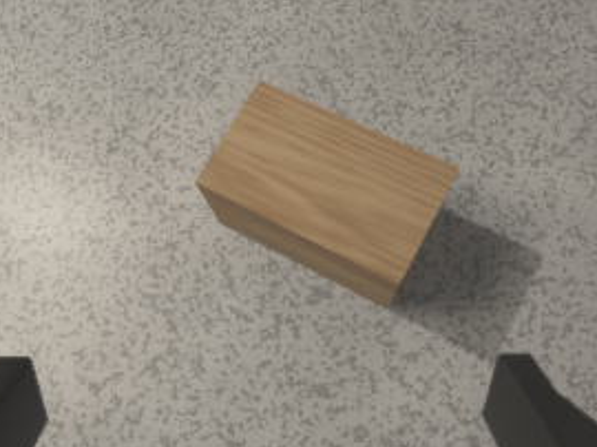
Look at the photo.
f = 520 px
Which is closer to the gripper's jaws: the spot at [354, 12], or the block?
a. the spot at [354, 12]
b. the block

b. the block

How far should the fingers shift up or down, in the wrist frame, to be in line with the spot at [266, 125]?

0.019 m up

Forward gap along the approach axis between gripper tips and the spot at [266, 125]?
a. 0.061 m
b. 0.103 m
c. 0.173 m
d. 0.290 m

b. 0.103 m

